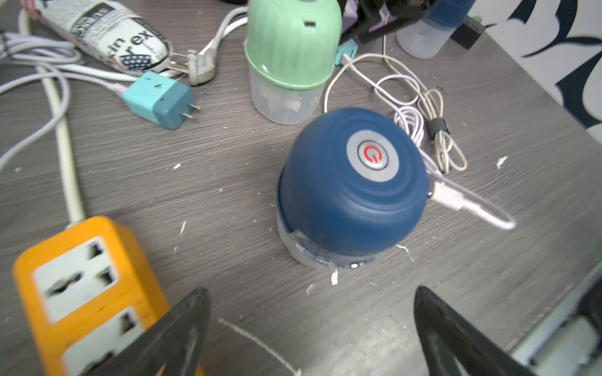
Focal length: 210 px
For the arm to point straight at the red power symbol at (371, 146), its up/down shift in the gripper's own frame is 5.3 centimetres up.
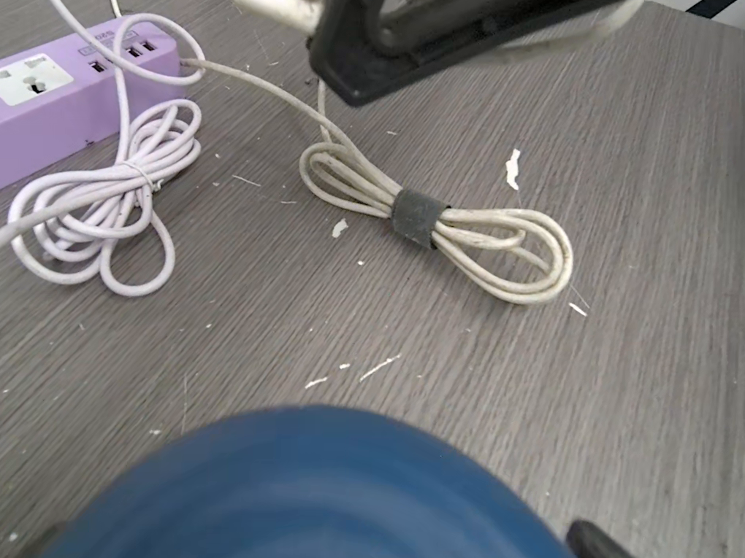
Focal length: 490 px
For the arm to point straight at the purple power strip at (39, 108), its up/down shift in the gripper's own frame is 4.9 centimetres up.
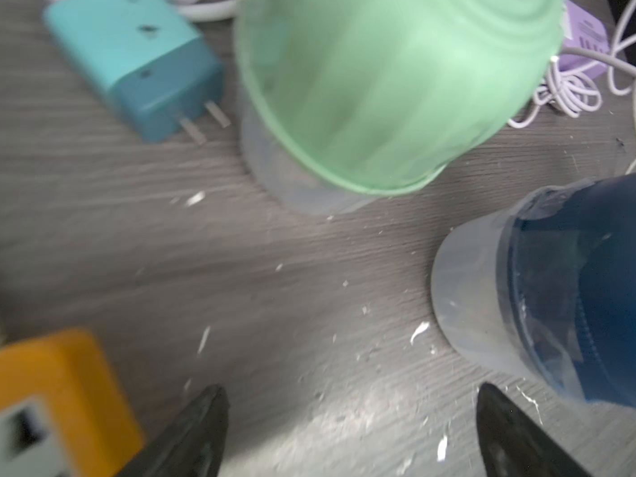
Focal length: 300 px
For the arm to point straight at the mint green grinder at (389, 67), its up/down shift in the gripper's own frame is 8.8 centimetres up.
